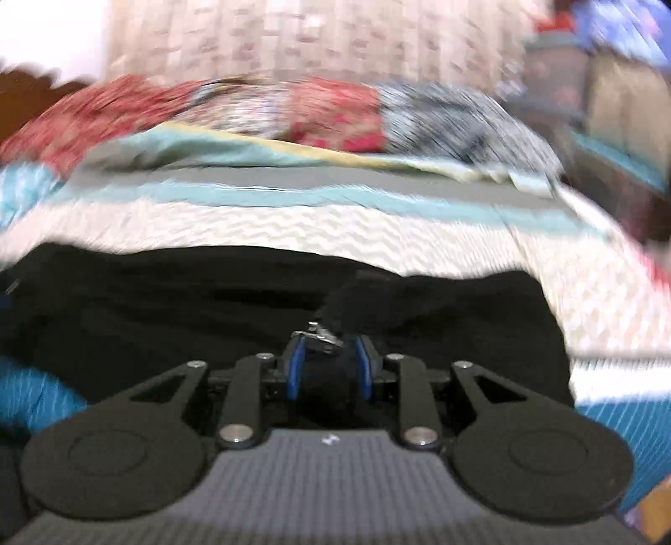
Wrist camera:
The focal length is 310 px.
- How much more distant than point 150,176 is point 483,29? Tell me briefly.
- by 10.7in
- As seen in the photo, which lies farther from the camera: point 189,63 or point 314,188? Tell me briefly.
- I'd go with point 189,63.
- Quick one: depth of point 238,48? Tell me briefly.
- 43.6in or so.
- Camera-to-point 254,95 range? Tell me briefly.
- About 34.9in from the camera.
- Range to point 480,404? Tell me briefly.
- It's roughly 2.5in from the lens.
- Distance from point 314,188 to point 189,63? Tell me briefly.
- Looks like 47.5in.
- need distance point 480,404 to point 254,95
Tell me briefly.
- Somewhere around 41.5in.
